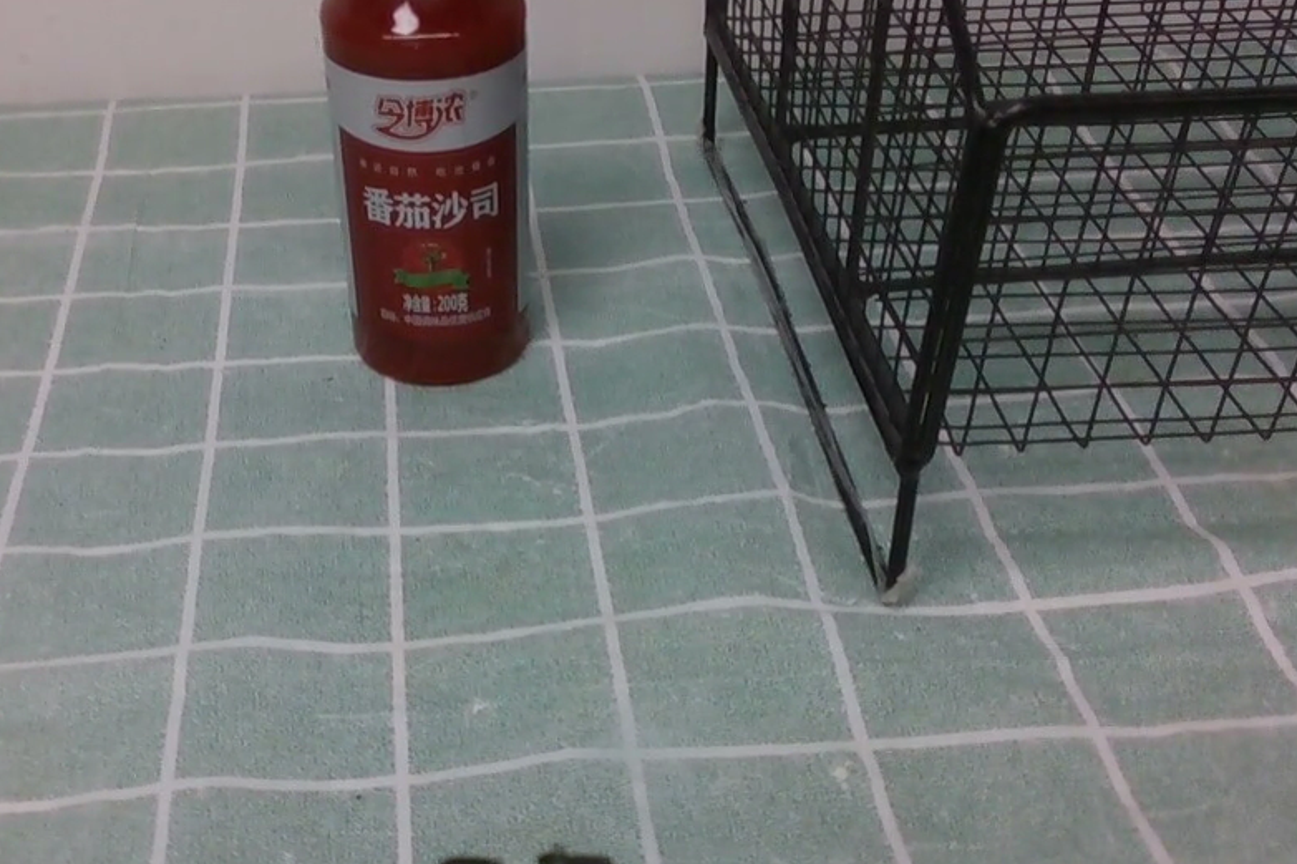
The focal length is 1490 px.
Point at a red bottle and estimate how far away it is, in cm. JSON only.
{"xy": [423, 194], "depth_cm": 37.2}
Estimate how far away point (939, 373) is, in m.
0.295
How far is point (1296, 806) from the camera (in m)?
0.295
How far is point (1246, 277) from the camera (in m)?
0.439
